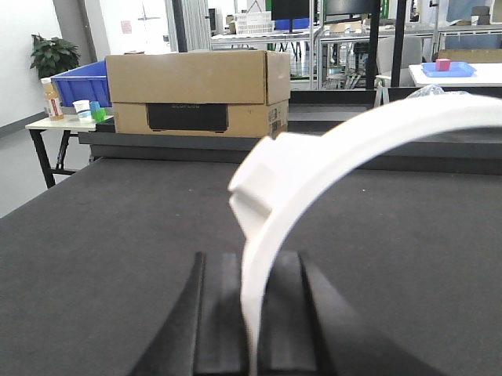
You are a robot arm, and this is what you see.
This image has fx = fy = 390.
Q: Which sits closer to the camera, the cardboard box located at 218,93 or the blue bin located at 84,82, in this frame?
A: The cardboard box is closest.
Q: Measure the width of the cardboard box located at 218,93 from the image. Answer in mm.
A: About 214 mm.
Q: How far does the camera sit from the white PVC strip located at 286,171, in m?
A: The camera is 0.088 m from the white PVC strip located at 286,171.
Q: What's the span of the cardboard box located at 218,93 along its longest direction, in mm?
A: 505 mm or so.
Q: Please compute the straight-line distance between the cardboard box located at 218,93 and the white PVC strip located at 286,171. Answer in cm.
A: Looks like 94.0 cm.
